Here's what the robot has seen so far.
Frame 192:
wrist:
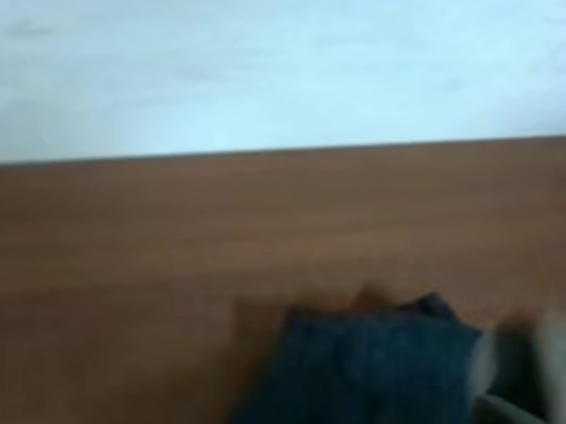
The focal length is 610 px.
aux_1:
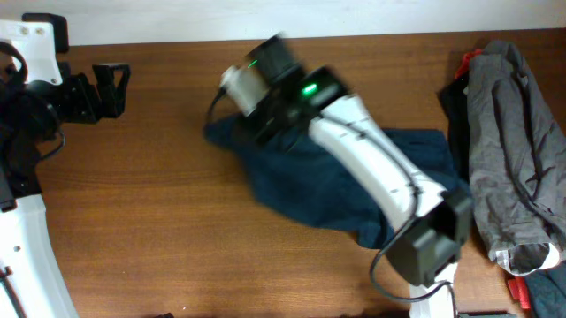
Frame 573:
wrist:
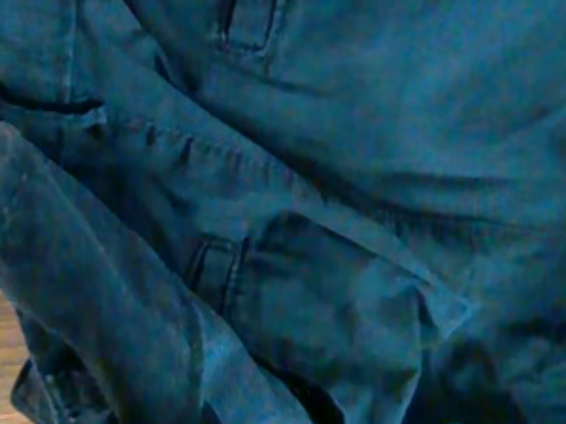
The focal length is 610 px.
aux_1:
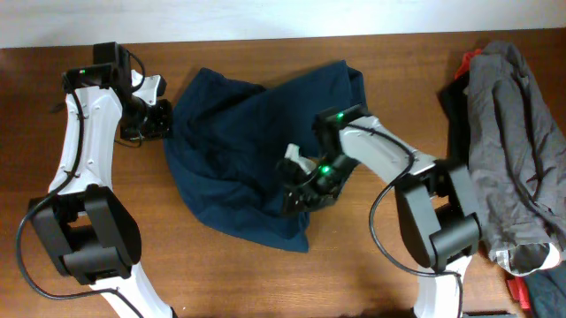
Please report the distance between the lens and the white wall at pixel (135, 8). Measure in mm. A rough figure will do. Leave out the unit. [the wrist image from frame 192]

491

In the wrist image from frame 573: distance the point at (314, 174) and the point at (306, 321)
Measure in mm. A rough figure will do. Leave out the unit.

56

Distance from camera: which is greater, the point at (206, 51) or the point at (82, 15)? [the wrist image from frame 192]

point at (206, 51)

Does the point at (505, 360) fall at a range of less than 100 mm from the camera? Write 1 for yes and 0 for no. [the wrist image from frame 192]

0

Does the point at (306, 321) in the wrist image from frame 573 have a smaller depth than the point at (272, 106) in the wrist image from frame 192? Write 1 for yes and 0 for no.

1

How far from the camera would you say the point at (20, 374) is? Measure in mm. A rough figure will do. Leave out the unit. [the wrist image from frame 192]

483

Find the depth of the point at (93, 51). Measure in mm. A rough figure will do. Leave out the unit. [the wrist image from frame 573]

189

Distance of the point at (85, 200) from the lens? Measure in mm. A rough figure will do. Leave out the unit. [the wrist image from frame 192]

599

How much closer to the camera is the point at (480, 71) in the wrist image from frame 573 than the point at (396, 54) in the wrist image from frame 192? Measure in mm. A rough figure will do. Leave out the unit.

397

